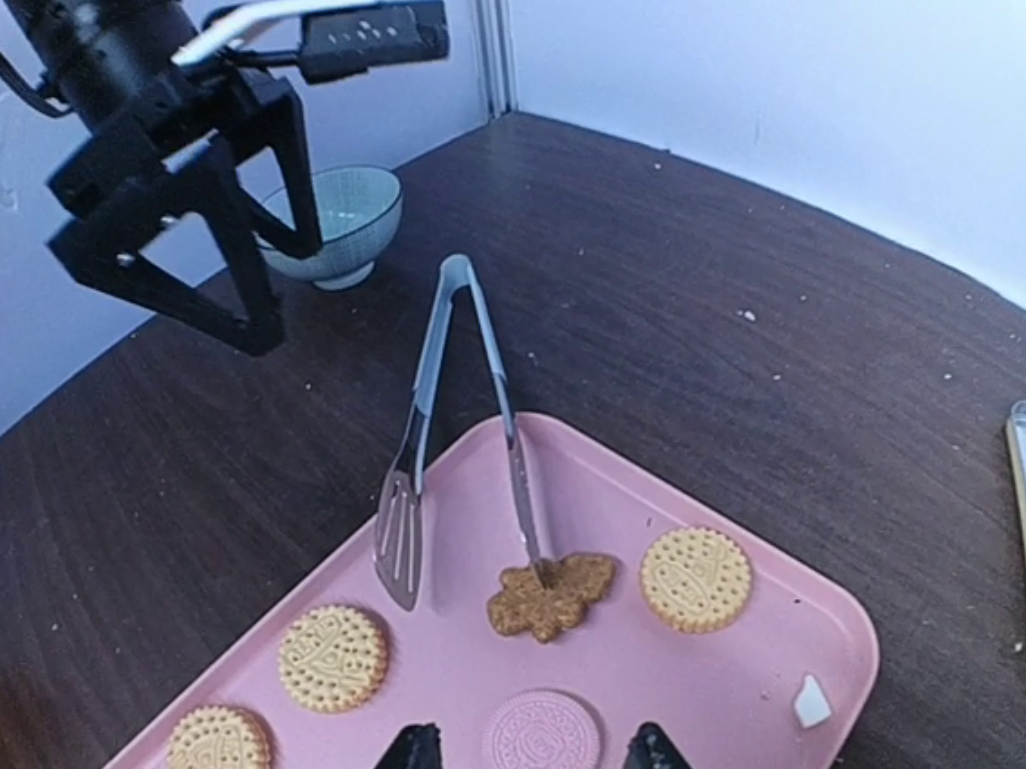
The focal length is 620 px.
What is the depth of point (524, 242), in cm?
43.6
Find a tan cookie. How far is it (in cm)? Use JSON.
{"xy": [333, 654], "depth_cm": 23.3}
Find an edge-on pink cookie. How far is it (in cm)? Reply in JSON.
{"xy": [540, 739], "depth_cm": 21.1}
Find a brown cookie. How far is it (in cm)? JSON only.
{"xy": [544, 603], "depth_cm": 24.3}
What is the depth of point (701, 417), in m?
0.317
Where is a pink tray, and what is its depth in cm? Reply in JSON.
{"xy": [718, 690], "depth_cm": 22.0}
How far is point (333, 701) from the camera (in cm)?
22.0
